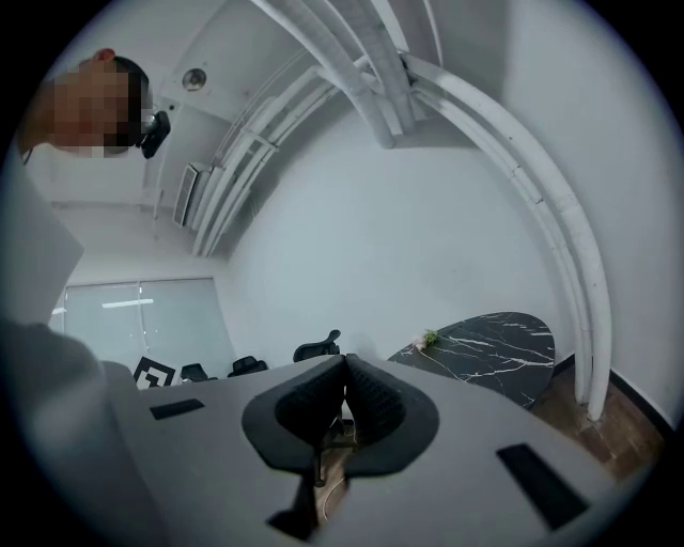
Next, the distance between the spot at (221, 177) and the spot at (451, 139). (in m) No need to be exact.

About 2.15 meters

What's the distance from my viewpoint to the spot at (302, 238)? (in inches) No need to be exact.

About 59 inches

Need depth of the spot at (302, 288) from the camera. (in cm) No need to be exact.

About 150 centimeters

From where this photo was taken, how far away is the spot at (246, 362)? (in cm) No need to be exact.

About 180 centimeters

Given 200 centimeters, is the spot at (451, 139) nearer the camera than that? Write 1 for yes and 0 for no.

1

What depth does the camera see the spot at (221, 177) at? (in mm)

About 1337 millimeters

